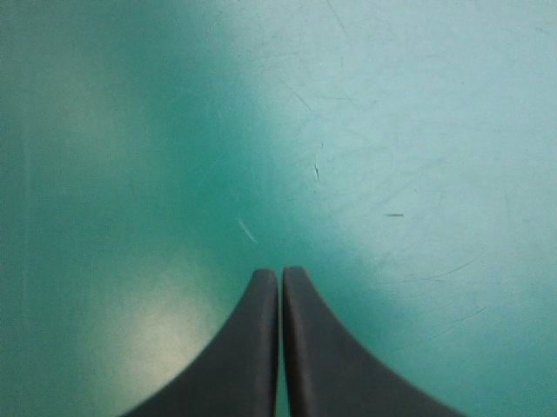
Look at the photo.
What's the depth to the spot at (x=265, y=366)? Around 7.3 cm
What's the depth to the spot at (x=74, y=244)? Around 27.0 cm
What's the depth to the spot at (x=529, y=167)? Around 23.9 cm
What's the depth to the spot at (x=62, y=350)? Around 25.9 cm
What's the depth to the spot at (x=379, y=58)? Around 26.2 cm
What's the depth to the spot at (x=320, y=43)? Around 26.9 cm
